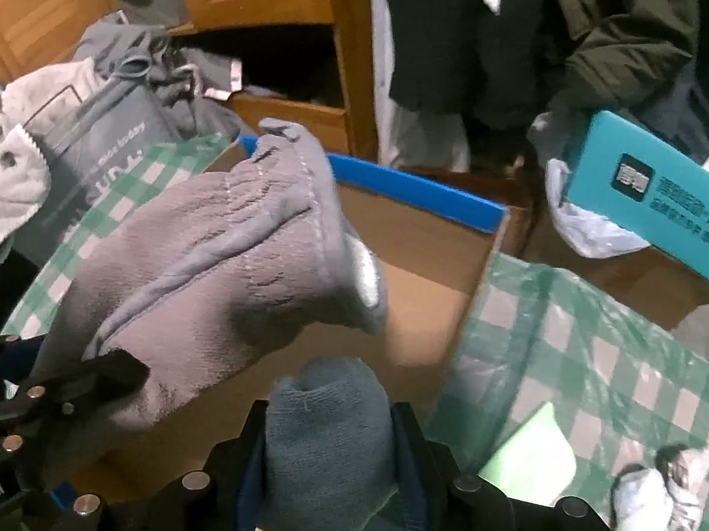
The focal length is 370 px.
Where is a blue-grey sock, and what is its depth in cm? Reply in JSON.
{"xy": [331, 469], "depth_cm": 9.2}
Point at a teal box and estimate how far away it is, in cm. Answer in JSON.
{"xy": [630, 177], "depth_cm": 31.4}
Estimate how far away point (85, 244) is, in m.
0.418
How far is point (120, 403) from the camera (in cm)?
13.0
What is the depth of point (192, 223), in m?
0.116
